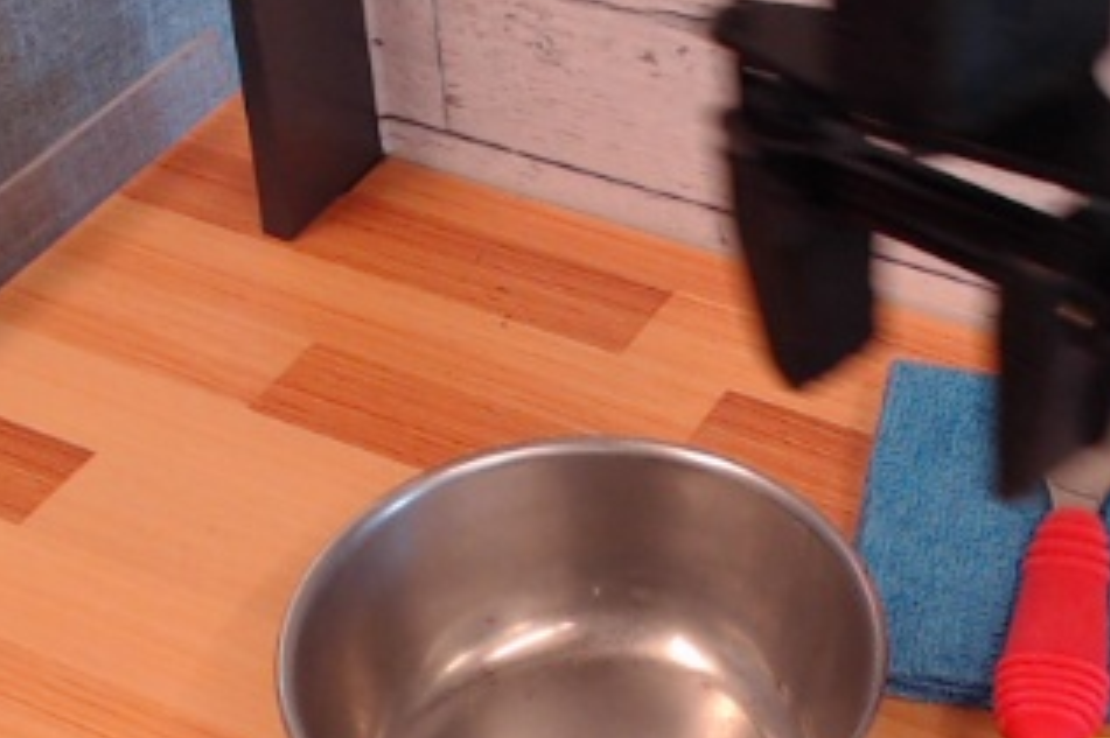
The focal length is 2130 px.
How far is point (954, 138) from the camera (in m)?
0.348
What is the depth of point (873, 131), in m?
0.357
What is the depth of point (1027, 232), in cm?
35.7
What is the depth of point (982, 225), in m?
0.362
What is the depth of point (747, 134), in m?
0.386
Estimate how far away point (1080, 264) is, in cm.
34.3
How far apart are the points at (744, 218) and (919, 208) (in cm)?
3.9
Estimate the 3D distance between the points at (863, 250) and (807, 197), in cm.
2.2
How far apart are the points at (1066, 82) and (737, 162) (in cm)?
6.3
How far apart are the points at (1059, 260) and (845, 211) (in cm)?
5.7
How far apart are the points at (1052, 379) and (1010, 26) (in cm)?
5.8
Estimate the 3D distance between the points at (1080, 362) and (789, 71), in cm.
7.4
